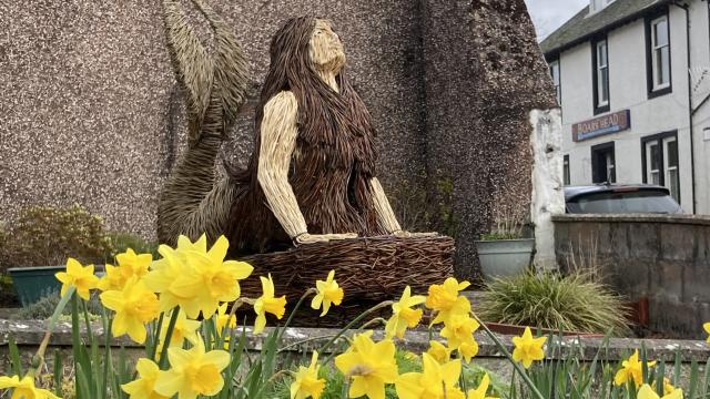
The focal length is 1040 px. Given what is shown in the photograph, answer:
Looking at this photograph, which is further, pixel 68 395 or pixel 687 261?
pixel 687 261

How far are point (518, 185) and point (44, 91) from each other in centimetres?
426

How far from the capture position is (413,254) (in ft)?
13.8

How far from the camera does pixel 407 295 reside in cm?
168

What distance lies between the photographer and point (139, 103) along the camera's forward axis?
9477 mm

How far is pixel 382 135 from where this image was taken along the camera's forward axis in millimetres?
10656

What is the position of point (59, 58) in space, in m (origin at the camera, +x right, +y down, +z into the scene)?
(-2.55, -1.22, 8.95)

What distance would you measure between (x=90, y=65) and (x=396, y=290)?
5.72 m

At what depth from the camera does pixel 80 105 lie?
9.06 m

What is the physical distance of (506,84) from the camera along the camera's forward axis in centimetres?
928

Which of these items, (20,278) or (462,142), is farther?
(462,142)

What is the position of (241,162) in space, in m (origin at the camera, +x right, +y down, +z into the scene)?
(-1.09, -0.36, 9.92)

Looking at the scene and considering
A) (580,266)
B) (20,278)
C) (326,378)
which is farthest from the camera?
(580,266)

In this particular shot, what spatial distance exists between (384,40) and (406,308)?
9265 millimetres

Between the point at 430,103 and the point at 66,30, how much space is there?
3.74 m

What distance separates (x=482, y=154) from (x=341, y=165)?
5.36 meters

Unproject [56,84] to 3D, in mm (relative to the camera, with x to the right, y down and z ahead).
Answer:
(-2572, -988, 8906)

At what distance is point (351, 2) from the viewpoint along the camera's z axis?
10.6m

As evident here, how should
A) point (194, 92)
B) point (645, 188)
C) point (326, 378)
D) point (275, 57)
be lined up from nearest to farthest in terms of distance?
1. point (326, 378)
2. point (275, 57)
3. point (194, 92)
4. point (645, 188)

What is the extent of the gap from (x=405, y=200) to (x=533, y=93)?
1.87 metres

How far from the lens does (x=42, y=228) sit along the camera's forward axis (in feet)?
25.8

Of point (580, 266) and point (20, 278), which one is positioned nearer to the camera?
point (20, 278)

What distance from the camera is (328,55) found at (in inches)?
177
